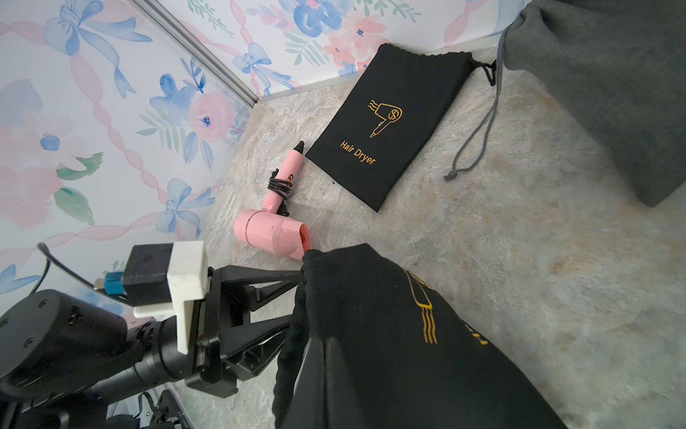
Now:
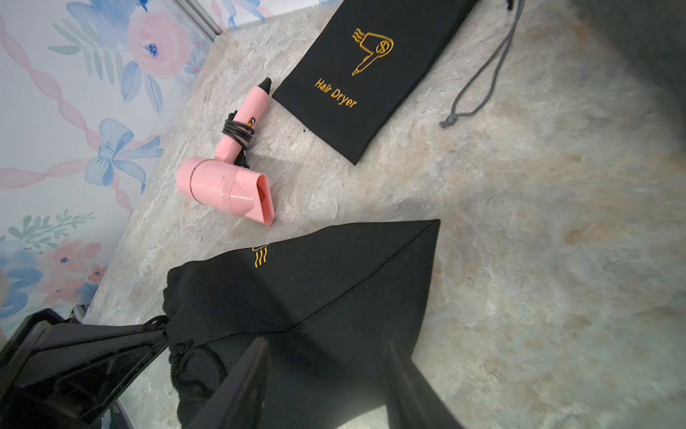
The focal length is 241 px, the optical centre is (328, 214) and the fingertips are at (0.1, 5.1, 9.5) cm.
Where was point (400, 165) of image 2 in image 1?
[414, 211]
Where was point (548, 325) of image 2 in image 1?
[542, 341]
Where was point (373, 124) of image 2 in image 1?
[390, 178]
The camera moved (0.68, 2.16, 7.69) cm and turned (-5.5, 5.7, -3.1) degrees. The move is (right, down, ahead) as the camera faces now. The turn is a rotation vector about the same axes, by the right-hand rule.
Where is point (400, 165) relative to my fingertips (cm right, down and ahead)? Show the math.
Match in image 1: (414, 211)
Lens distortion: small, but non-square pixels can throw off triangulation
Depth by eye ≈ 28.4 cm
Right of the camera ≈ 8.5 cm
Down from the camera ≈ -5.5 cm
Offset = (right, down, depth) - fingertips = (8.5, -5.5, 28.4) - (0.1, 5.1, 9.5) = (8.4, -10.6, 18.9) cm
Is that point where the fingertips would close? no
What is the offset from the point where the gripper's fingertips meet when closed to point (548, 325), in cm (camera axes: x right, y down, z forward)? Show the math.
Match in image 1: (542, 341)
Lens distortion: small
Corrected for the turn = (542, 341) rotated by (5.5, -5.7, 3.1) degrees = (489, 314)
Shift in x = 489 - 548 = -59 px
Pixels from centre = 489 - 328 = 161 px
Depth = (focal length × move right - pixels from centre × move ahead) / shift = (241 × 0.68 - 161 × 7.69) / (-59) = (163.88 - 1238.09) / (-59) = -1074.21 / (-59) = 18.2 cm
Right of the camera ≈ 16.8 cm
Down from the camera ≈ 7.9 cm
Offset = (right, down, depth) - fingertips = (16.8, 7.9, 18.2) - (0.1, 5.1, 9.5) = (16.7, 2.8, 8.7) cm
Is that point where the fingertips would close? no
